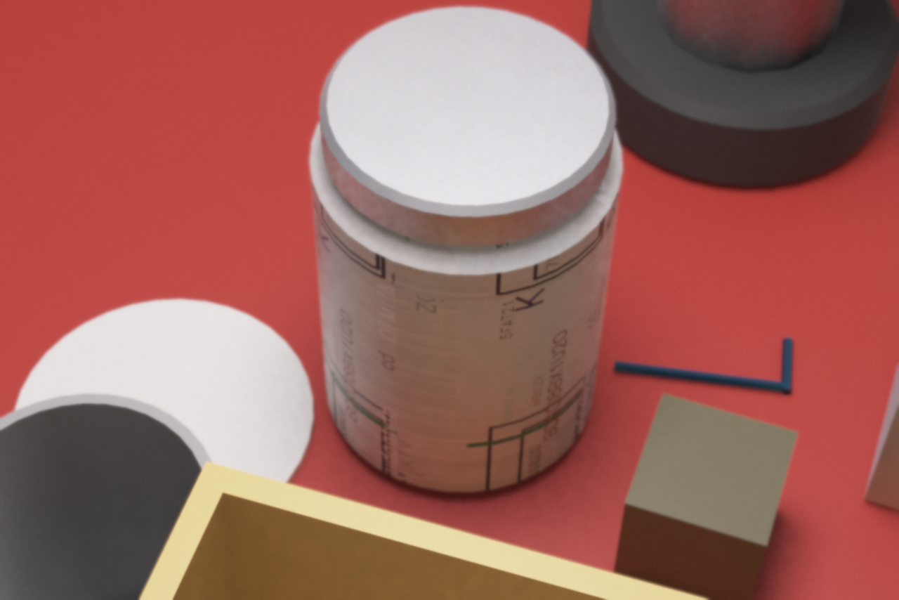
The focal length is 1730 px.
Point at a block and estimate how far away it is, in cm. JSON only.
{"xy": [703, 501], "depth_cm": 46.9}
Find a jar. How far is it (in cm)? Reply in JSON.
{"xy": [463, 244], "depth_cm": 42.9}
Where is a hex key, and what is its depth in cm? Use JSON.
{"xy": [721, 378], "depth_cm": 54.0}
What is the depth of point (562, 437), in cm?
51.0
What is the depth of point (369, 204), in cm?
43.1
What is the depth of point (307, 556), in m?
0.383
